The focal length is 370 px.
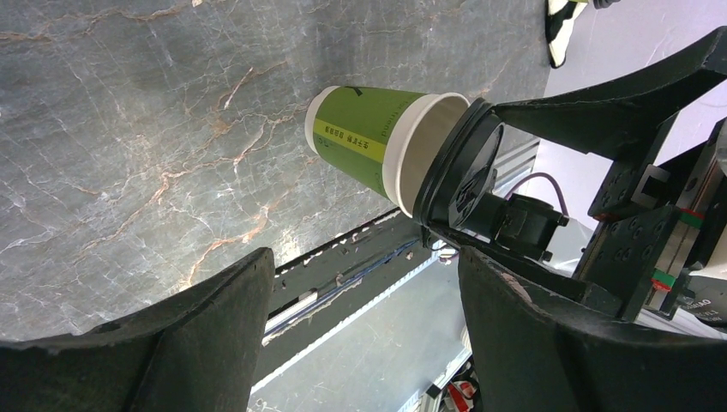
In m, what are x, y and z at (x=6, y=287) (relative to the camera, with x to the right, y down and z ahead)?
(-0.189, 0.042, 0.191)

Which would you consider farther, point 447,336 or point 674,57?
point 447,336

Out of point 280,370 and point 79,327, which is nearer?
point 79,327

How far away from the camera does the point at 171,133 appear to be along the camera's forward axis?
223 millimetres

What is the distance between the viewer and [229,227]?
0.28 m

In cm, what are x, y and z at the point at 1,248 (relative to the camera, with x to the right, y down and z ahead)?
(-18.4, 2.1, 18.4)

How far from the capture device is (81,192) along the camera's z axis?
200 mm

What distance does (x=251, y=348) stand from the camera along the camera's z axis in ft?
0.39

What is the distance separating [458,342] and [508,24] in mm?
659

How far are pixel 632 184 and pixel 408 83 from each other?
243 millimetres

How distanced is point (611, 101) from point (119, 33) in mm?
247

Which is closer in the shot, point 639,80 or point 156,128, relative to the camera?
point 639,80

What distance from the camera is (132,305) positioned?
24.5cm

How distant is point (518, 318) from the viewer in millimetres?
88

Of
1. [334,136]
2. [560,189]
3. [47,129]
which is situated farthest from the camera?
[560,189]

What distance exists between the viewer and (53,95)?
17.7 centimetres

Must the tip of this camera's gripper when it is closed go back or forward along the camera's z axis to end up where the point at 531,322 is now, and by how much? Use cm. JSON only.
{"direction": "back", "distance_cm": 6.8}

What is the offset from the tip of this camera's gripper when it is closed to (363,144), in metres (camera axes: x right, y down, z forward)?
(-0.002, -0.060, 0.096)

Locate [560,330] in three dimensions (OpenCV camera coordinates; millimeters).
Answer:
(36, 23, 70)

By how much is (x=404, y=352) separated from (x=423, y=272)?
16.1 cm

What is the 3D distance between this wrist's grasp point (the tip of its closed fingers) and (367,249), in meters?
0.28

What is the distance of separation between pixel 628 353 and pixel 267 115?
259 mm

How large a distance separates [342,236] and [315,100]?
150 millimetres

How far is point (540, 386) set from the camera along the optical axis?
77 mm

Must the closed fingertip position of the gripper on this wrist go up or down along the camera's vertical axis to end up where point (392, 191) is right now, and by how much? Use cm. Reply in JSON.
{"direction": "up", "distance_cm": 2.8}

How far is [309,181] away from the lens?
32.3 centimetres

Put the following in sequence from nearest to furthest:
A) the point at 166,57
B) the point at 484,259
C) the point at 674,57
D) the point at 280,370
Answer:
the point at 484,259, the point at 674,57, the point at 166,57, the point at 280,370
